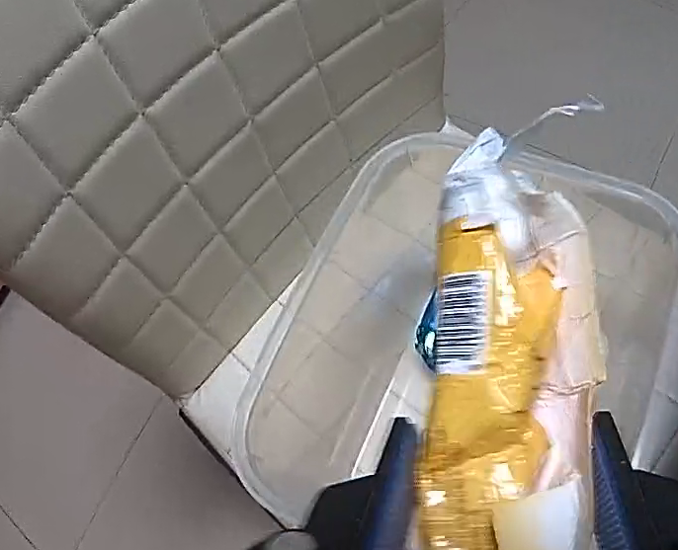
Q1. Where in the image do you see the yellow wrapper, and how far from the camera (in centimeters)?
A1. 500,385, 10.9 centimetres

